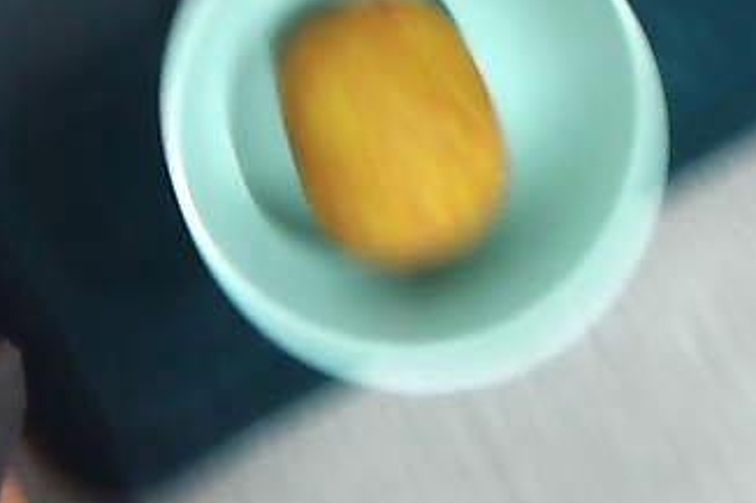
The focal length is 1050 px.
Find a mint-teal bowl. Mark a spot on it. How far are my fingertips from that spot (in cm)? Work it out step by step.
Where the fingertips would meet: at (424, 365), depth ≈ 12.3 cm
Mint-teal bowl: at (555, 40), depth ≈ 28.9 cm
Ahead = object depth - fingertip depth = 28.9 - 12.3 = 16.6 cm
Right of the fingertips ≈ 3.7 cm
Down from the fingertips ≈ -5.0 cm
Total distance = sqrt(ahead^2 + right^2 + down^2) = sqrt(16.6^2 + 3.7^2 + (-5.0)^2) = 17.7 cm
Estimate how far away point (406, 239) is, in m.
0.270
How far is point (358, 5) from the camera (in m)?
0.281
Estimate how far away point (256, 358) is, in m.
0.305
